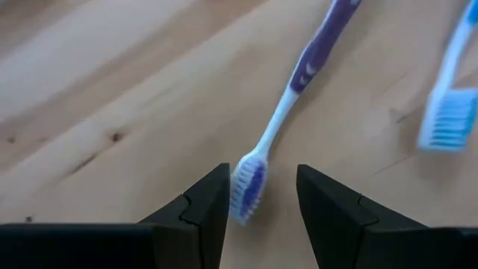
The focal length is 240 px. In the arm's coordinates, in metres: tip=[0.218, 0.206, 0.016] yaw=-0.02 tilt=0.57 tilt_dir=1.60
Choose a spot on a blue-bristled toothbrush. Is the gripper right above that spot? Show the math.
Blue-bristled toothbrush: pixel (444, 119)
Where the gripper would land: (262, 179)
Gap right in the picture ≈ 0.084 m
Gap up in the picture ≈ 0.025 m
Picture right, in the arm's axes = (cos(yaw), sin(yaw)) = (cos(-0.02), sin(-0.02)) = (1.000, -0.020)
Picture up, in the arm's axes = (-sin(yaw), cos(yaw)) = (0.020, 1.000)
Move = gap right * picture right + gap up * picture up = 0.084 * (1.000, -0.020) + 0.025 * (0.020, 1.000) = (0.085, 0.023) m
Target = tip + move = (0.218, 0.206) + (0.085, 0.023) = (0.303, 0.229) m
Length of the move = sqrt(0.085^2 + 0.023^2) = 0.088 m
Lined up (within 0.02 m)? 0.088 >= 0.02, so no
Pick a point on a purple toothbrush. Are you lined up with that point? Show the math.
Purple toothbrush: pixel (314, 60)
Where the gripper would land: (262, 179)
Gap right in the picture ≈ 0.028 m
Gap up in the picture ≈ 0.060 m
Picture right, in the arm's axes = (cos(yaw), sin(yaw)) = (cos(-0.02), sin(-0.02)) = (1.000, -0.020)
Picture up, in the arm's axes = (-sin(yaw), cos(yaw)) = (0.020, 1.000)
Move = gap right * picture right + gap up * picture up = 0.028 * (1.000, -0.020) + 0.060 * (0.020, 1.000) = (0.029, 0.059) m
Target = tip + move = (0.218, 0.206) + (0.029, 0.059) = (0.247, 0.265) m
Length of the move = sqrt(0.029^2 + 0.059^2) = 0.066 m
Lined up (within 0.02 m)? 0.066 >= 0.02, so no
